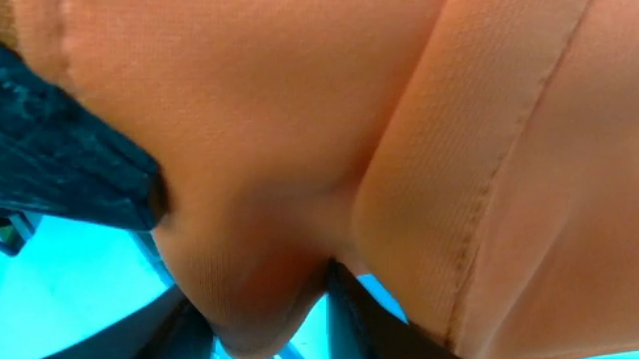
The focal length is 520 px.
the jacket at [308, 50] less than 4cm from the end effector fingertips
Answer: no
